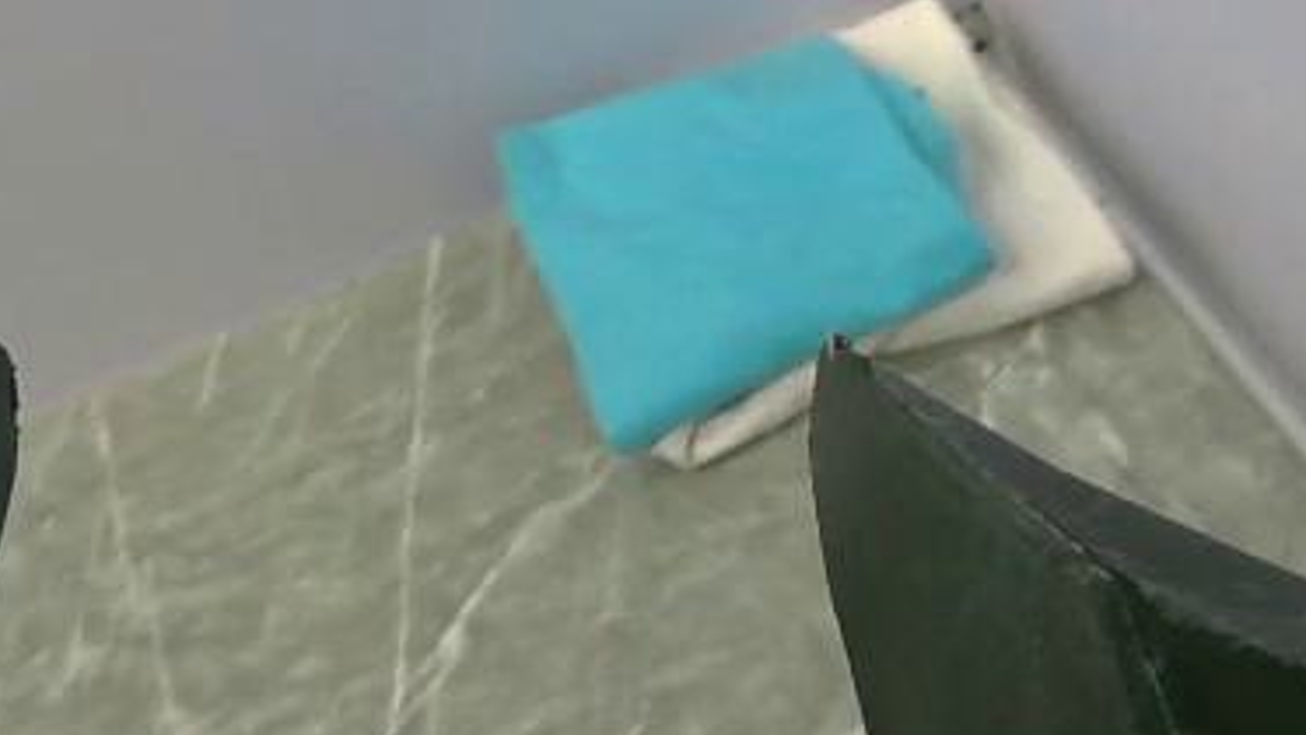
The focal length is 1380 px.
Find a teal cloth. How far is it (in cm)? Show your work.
Position in the image: (726, 218)
Endpoints: (554, 298), (954, 137)
Apparent size = sqrt((954 - 554)^2 + (298 - 137)^2) = 431 px
Actual size: about 20.9 cm
Distance from the camera = focal length * actual size / apparent size = 1380 * 20.9 / 431 = 66.9 cm
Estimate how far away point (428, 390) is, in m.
0.766
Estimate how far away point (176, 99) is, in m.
0.761
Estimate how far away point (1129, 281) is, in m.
0.636
